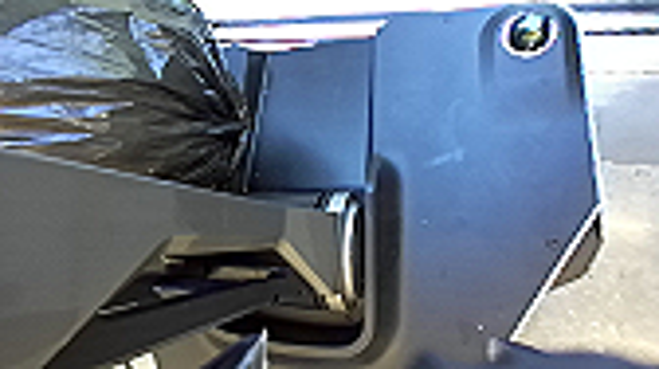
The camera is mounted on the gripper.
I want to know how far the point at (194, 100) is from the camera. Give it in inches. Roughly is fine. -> approximately 13 inches
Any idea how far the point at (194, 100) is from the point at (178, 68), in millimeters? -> approximately 30 millimeters
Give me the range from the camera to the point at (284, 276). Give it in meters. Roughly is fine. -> approximately 0.28 meters
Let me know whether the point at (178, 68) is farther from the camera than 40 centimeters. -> no
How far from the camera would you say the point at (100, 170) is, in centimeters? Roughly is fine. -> approximately 12 centimeters
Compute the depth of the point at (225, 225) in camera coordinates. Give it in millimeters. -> approximately 194 millimeters
